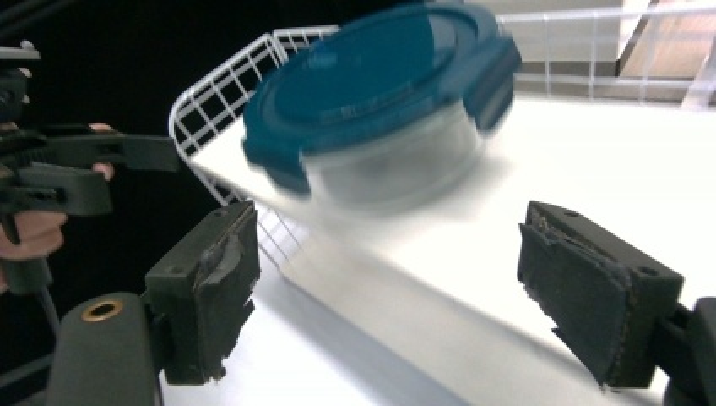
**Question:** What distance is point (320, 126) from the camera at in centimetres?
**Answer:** The depth is 18.0 cm.

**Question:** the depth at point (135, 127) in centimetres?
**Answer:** It's about 103.3 cm away.

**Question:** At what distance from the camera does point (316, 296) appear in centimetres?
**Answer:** 43.0 cm or so.

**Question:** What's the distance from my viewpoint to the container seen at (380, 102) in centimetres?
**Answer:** About 17.2 cm.

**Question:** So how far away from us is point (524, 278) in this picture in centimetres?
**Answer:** Looks like 9.9 cm.

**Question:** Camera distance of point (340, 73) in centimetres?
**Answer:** It's roughly 21.2 cm from the lens.

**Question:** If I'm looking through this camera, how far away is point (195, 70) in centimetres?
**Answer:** 110.4 cm, roughly.

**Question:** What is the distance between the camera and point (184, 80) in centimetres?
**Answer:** Point (184, 80) sits about 109.1 cm away.

